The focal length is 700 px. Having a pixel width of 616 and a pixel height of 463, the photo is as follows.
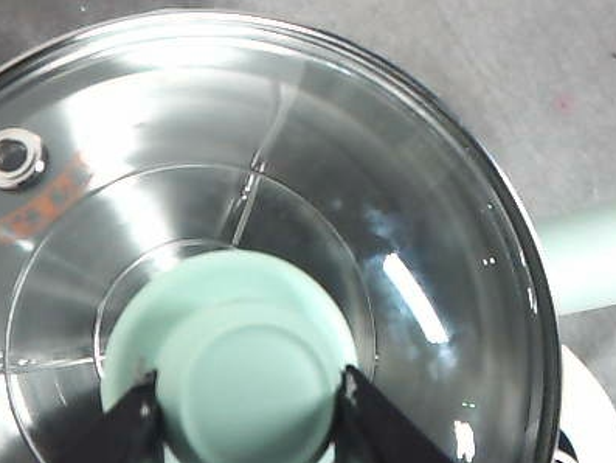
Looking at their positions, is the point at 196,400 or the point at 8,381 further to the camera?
the point at 8,381

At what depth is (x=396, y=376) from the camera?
173 millimetres

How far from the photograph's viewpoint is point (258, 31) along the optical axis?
0.15 meters

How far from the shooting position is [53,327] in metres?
0.17

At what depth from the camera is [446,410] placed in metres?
0.17

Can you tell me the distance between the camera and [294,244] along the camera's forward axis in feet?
0.59

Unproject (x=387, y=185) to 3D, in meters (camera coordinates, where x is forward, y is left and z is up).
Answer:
(0.172, -0.019, 0.011)

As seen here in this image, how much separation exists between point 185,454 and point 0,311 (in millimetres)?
81

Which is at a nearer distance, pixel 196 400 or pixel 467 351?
pixel 196 400

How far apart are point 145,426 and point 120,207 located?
85 mm

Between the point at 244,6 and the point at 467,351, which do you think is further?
the point at 244,6

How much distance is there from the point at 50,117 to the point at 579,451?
0.21m

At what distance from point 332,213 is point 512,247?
4.3 centimetres

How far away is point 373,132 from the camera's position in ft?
0.55

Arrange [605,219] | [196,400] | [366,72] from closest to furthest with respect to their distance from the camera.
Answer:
[196,400]
[366,72]
[605,219]

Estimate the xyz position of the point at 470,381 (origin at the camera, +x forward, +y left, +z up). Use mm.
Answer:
(168, -38, -35)

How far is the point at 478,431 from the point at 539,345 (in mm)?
24

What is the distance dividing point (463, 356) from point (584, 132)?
0.698 feet

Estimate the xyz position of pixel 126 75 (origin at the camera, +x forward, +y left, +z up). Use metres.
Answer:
(0.151, 0.040, 0.034)

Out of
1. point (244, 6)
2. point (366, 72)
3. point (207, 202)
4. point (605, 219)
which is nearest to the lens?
point (366, 72)

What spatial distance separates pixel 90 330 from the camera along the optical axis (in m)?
0.18

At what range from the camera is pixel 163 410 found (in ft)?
0.36

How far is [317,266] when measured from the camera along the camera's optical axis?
0.18m
